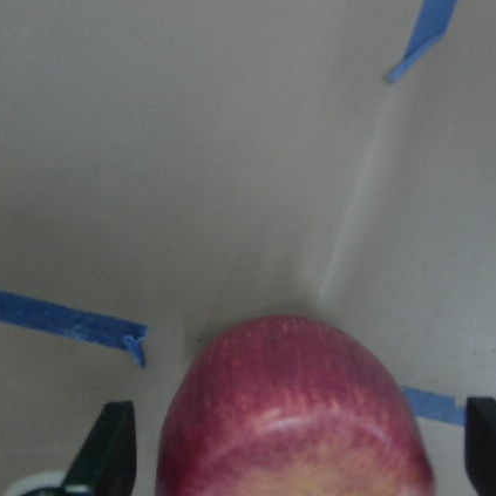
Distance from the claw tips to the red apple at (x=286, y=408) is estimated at 1.3 inches.
